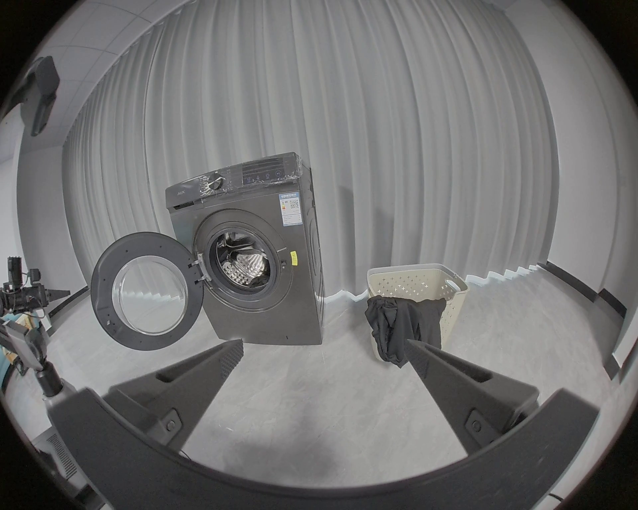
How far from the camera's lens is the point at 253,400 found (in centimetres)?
53.9

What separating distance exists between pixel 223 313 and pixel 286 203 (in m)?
0.629

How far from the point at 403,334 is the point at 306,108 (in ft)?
3.685

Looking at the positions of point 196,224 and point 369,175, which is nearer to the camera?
point 196,224

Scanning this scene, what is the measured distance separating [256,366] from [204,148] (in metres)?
1.371

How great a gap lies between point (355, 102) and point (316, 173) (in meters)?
0.469

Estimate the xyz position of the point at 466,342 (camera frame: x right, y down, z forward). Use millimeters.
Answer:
(733, 440, 632)

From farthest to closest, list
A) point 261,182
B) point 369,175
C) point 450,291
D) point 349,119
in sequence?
1. point 369,175
2. point 349,119
3. point 450,291
4. point 261,182

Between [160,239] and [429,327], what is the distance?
1.019m

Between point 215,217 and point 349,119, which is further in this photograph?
point 349,119

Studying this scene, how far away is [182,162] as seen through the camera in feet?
2.839

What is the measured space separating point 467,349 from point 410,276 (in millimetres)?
474

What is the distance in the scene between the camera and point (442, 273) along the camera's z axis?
2.280 feet

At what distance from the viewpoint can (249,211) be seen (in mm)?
574

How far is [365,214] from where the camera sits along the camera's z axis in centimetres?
98.5

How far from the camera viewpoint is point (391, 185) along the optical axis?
87.4 centimetres

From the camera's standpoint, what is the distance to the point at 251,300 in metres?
0.721

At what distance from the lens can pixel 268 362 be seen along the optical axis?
28.67 inches

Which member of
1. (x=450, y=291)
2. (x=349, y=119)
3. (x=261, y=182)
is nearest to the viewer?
(x=261, y=182)

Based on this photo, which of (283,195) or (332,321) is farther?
(332,321)

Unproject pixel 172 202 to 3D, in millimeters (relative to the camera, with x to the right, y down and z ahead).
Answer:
(-605, -217, 564)

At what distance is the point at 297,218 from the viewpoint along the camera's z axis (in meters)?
0.575

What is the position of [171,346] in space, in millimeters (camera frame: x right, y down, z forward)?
(-917, 576, 784)
